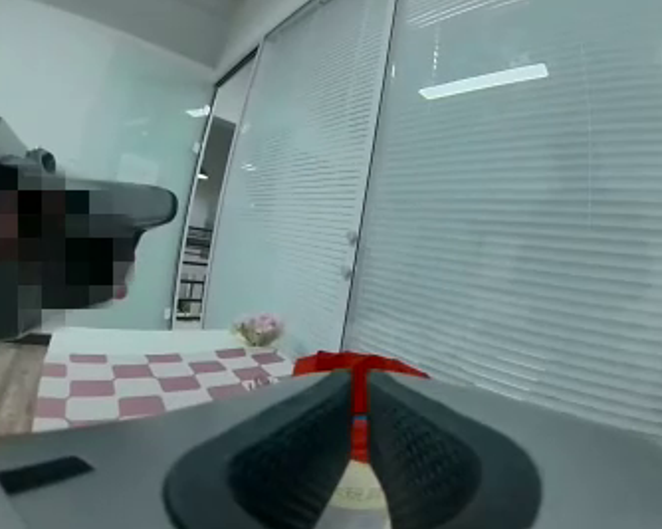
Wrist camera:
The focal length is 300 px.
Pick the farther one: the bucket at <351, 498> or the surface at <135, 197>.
the bucket at <351, 498>
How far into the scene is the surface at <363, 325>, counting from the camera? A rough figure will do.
approximately 79cm
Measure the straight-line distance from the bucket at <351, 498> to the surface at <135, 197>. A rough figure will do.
approximately 34cm
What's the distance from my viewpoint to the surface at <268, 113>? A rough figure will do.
approximately 136cm
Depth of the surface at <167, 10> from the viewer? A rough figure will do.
approximately 183cm
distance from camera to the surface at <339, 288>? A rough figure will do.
approximately 85cm
